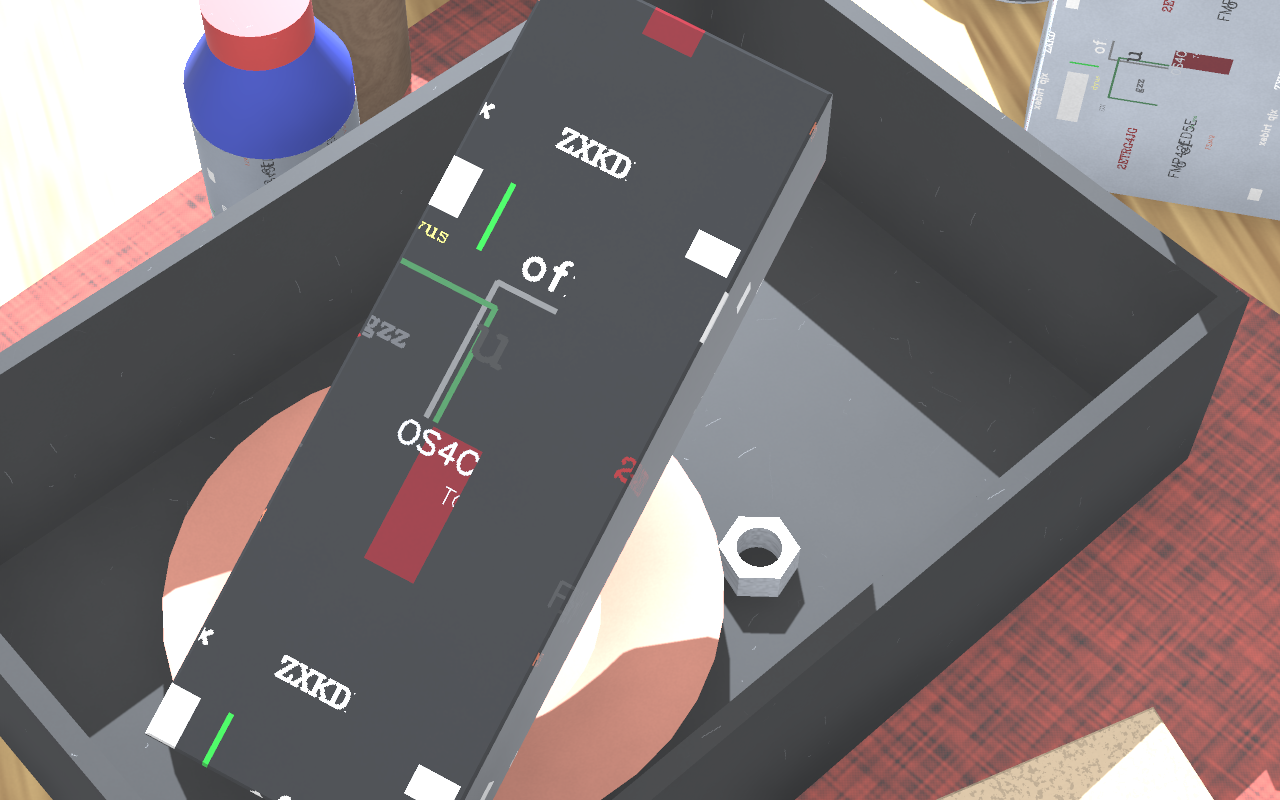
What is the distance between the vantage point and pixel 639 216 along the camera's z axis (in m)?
0.498

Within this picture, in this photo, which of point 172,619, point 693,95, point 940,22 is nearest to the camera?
point 693,95

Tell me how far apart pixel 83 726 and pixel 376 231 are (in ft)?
0.523

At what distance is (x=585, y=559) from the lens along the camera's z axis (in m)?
0.489

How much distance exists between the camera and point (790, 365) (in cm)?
65.5

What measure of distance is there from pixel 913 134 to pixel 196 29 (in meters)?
0.246

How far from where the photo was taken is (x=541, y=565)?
49.0 centimetres

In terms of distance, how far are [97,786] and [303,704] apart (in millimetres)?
51

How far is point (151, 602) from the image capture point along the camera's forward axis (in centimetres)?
60.6

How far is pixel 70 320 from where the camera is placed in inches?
22.48

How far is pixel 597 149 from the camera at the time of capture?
50.0cm

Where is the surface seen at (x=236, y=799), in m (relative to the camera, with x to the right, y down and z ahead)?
(-0.103, 0.102, 0.573)

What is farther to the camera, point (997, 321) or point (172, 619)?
point (997, 321)

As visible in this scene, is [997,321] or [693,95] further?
[997,321]

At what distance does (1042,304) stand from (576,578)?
0.696 ft

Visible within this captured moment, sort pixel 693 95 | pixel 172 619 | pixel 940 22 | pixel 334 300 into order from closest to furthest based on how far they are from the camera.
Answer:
pixel 693 95 → pixel 172 619 → pixel 334 300 → pixel 940 22

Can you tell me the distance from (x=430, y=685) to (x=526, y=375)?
0.071 m

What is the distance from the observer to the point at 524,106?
50.2 cm

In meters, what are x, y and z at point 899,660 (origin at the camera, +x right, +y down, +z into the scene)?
(0.065, 0.066, 0.565)

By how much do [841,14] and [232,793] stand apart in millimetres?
273

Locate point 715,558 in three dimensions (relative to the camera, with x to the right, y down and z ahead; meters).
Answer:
(0.020, 0.042, 0.599)

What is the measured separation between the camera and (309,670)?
0.490 metres
